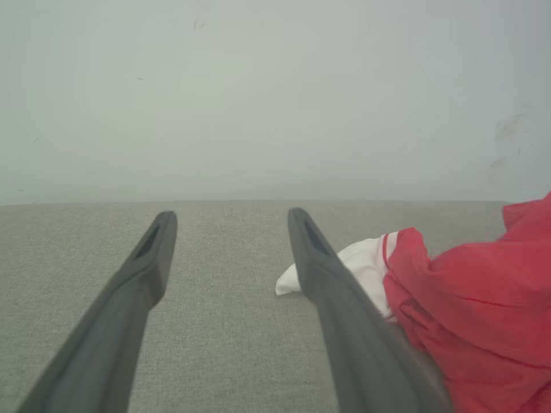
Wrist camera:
I'm trying to figure out how much farther back the spot at pixel (318, 71) is than the spot at pixel (279, 212). Any idea? Reply in plain English. Around 112 mm, I think.
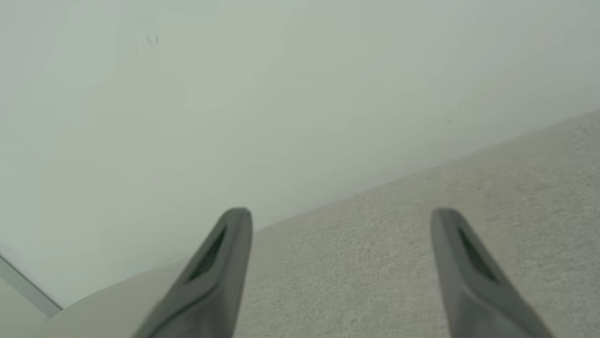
I'm trying to figure out how much farther back the spot at pixel (150, 16) is than the spot at pixel (363, 332). Any idea? Reply in plain English. Around 339 mm, I think.
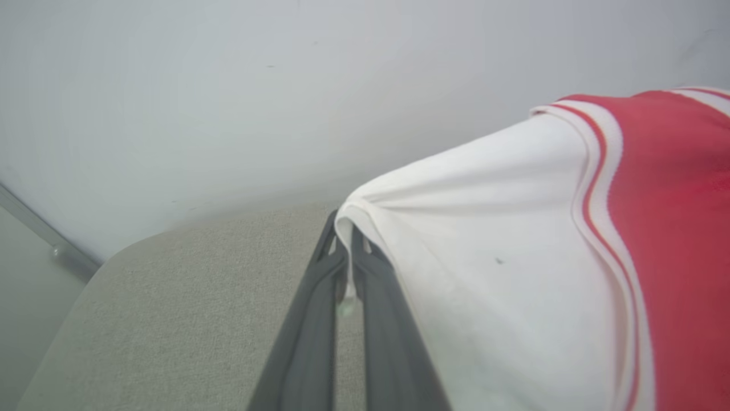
I'm trying to figure out how much farther back the spot at pixel (324, 109) is than the spot at pixel (199, 391). Any idea? Reply in plain English. Around 249 mm, I think.
